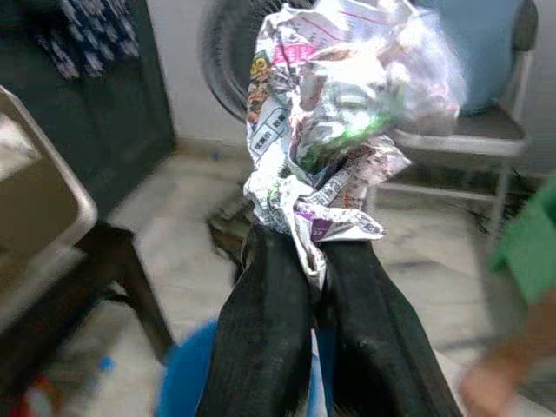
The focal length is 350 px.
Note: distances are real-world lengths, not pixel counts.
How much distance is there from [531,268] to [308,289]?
1054mm

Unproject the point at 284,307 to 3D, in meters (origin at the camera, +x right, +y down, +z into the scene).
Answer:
(0.001, 0.017, 0.061)

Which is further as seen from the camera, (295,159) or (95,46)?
(95,46)

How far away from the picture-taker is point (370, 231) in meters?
0.076

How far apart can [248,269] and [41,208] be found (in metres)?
0.474

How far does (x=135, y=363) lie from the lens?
88.5 centimetres

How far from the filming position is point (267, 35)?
0.103 metres

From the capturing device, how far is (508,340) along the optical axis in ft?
2.639

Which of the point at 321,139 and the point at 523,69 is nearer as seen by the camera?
the point at 321,139

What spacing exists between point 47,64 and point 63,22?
0.132 metres

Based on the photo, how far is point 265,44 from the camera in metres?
0.102

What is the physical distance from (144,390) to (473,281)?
930mm

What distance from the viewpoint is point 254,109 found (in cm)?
10.0

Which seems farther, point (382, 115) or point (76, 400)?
point (76, 400)

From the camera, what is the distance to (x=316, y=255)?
69 millimetres

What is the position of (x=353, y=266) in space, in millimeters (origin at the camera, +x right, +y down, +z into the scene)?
(15, 11, 67)

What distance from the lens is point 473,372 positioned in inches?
32.40

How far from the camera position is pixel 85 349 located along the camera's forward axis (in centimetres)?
90.4

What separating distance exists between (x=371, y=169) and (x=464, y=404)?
3.104 feet

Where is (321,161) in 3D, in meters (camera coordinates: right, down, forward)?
(0.010, -0.011, 0.084)

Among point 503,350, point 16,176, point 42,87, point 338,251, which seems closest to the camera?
point 338,251

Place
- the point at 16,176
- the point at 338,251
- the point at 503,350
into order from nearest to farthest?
the point at 338,251 → the point at 16,176 → the point at 503,350

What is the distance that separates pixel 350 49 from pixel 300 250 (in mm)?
52
